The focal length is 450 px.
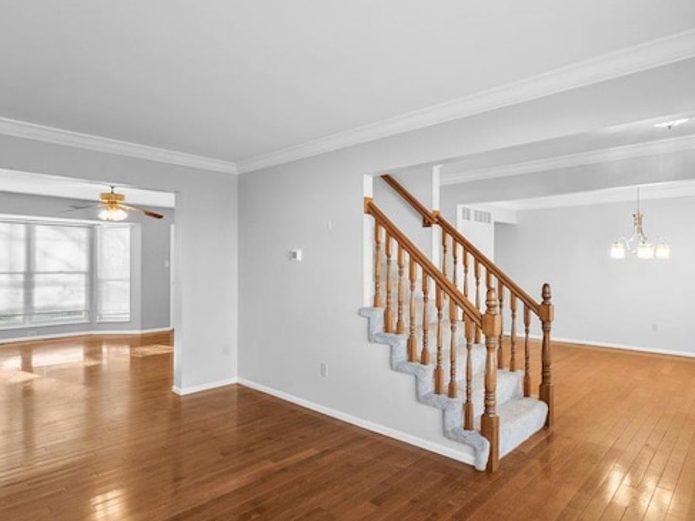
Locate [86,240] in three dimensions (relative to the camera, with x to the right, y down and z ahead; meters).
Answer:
(-5.20, -0.40, 9.01)

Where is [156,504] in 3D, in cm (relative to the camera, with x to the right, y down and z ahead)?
(-112, 144, 264)

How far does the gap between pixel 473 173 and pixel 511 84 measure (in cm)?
301

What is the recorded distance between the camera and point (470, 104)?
3.18 metres

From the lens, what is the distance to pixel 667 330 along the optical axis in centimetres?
697

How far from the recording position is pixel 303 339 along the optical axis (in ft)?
14.8

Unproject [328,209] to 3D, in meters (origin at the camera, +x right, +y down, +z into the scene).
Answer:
(-0.17, -0.49, 4.28)

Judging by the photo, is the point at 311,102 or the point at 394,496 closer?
the point at 394,496

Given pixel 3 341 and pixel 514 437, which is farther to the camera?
pixel 3 341

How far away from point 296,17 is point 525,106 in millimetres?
1636

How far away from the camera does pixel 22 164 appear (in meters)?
3.86

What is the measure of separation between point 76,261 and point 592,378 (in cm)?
914

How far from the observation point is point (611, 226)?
7573 mm

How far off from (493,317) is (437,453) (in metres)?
1.14

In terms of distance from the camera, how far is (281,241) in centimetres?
475

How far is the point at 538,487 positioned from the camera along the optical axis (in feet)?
9.29

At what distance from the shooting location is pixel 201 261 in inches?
198

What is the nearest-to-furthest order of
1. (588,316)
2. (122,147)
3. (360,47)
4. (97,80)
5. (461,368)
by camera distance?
(360,47) → (97,80) → (461,368) → (122,147) → (588,316)

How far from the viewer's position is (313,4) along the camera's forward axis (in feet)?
6.77

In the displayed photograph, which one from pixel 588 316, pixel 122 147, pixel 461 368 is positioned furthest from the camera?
pixel 588 316

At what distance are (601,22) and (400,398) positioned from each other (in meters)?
2.83

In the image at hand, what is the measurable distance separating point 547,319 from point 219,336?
11.5 feet

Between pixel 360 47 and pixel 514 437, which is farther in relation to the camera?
pixel 514 437
